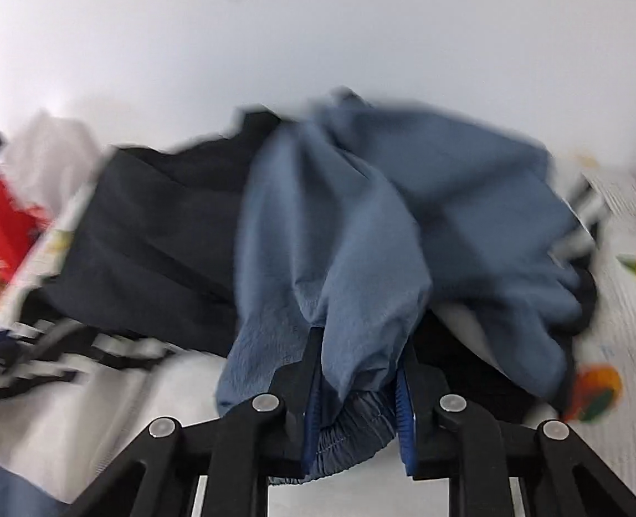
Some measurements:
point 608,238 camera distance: 0.256 metres
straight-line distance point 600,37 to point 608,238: 0.244 metres
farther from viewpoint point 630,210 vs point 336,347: Point 630,210
